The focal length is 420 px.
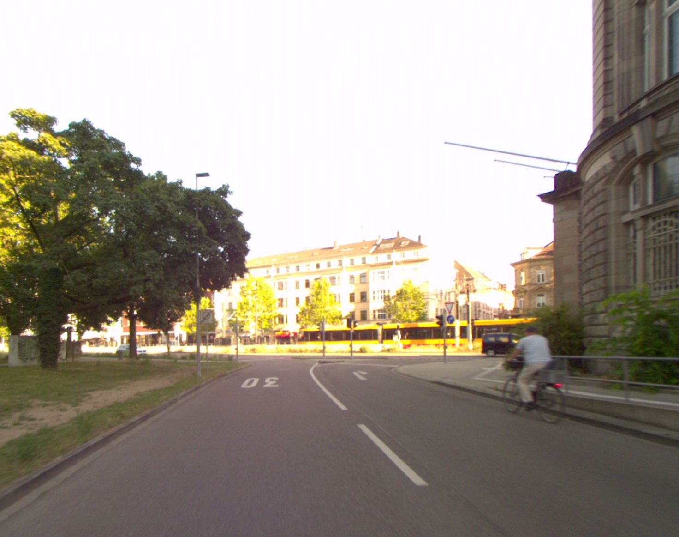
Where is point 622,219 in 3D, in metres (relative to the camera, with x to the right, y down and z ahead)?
(7.44, -1.15, 13.35)

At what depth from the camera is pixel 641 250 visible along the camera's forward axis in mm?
12658

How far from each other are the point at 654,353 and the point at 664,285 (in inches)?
95.9

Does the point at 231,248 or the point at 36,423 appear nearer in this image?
the point at 36,423

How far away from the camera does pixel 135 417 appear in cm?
773

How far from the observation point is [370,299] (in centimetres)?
7838

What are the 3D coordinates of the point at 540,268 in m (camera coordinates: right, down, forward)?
(29.18, 0.60, 70.44)

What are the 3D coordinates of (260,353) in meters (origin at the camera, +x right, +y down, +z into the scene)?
(-8.73, 9.14, 43.94)

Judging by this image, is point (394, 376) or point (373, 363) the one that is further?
point (373, 363)

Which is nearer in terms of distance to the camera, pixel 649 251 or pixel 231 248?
pixel 649 251

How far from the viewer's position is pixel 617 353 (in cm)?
1115

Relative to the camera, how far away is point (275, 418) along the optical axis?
8.30m

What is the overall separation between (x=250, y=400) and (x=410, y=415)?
458 cm

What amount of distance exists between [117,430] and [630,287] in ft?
44.0

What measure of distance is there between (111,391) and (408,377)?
1166 centimetres

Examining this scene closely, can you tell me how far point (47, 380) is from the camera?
1343 cm

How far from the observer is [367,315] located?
78196mm

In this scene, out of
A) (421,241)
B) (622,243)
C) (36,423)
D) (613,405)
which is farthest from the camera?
(421,241)

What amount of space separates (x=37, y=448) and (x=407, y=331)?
53135mm

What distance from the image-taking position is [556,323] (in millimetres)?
14210

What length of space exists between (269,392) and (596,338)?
981 cm

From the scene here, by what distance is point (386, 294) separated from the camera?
2776 inches

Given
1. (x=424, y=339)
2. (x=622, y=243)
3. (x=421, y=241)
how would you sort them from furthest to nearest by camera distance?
(x=421, y=241), (x=424, y=339), (x=622, y=243)
